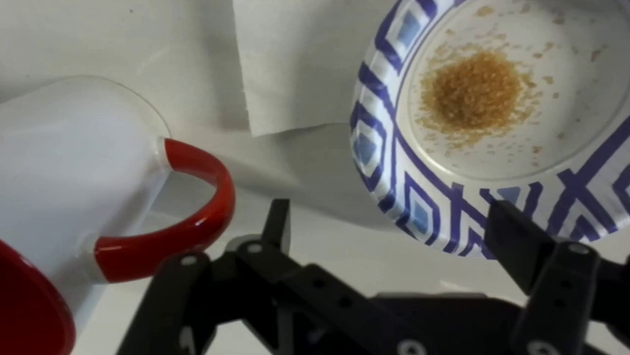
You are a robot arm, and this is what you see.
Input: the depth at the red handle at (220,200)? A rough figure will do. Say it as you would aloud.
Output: Six inches.
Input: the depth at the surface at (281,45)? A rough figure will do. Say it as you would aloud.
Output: Six inches.
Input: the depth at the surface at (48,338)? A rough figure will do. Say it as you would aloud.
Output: Five inches.
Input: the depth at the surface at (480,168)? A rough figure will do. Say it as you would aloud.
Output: Eight inches.
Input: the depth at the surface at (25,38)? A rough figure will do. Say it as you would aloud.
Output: Seven inches.
